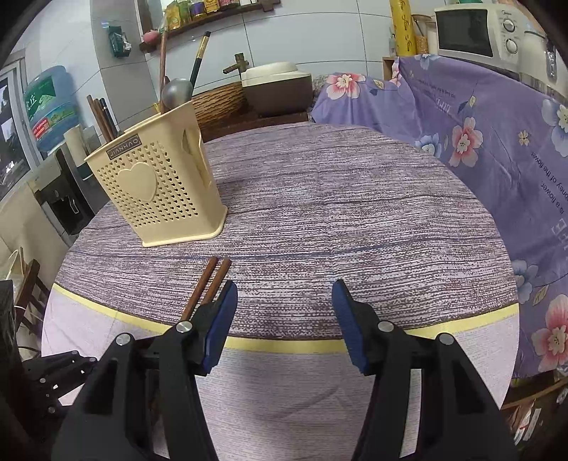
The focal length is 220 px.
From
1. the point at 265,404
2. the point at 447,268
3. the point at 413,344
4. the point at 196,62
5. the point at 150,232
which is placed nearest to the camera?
the point at 413,344

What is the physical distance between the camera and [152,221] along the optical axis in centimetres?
23.8

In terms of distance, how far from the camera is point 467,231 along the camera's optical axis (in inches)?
7.10

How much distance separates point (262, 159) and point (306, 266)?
26.0cm

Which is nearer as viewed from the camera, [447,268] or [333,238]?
[447,268]

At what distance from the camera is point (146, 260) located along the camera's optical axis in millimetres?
245

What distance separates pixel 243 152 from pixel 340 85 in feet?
1.45

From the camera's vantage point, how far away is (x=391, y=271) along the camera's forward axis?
0.565 ft

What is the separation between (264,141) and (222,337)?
0.45 m

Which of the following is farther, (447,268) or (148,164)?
(148,164)

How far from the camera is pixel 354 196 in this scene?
0.26m

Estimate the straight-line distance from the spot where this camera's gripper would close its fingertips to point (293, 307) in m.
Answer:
0.05

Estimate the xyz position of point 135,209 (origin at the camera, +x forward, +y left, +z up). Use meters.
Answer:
(0.222, 0.183, 0.025)

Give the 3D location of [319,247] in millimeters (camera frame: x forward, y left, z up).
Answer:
(213, -34, -18)

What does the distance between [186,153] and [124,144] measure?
0.07 meters

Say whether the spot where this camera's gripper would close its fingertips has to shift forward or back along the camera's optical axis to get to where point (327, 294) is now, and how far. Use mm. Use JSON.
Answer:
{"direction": "forward", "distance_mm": 44}

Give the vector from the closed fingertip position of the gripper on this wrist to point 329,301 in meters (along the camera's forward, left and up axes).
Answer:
(0.039, -0.036, -0.022)

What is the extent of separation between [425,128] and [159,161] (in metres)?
0.86

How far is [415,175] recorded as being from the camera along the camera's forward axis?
0.27 m

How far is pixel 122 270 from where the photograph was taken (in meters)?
0.24

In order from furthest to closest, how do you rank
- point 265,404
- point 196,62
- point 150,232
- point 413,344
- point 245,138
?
point 245,138 > point 150,232 > point 196,62 > point 265,404 > point 413,344

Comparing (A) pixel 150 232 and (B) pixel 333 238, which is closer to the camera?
(B) pixel 333 238

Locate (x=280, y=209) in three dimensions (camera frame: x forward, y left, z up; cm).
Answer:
(26.5, 0.4, 2.4)

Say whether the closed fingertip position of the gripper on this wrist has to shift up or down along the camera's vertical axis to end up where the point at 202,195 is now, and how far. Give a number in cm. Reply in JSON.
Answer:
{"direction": "up", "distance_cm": 7.3}

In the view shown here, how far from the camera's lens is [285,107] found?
0.63 meters

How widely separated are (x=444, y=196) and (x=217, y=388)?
1.053 feet

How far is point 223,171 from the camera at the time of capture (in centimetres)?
38.3
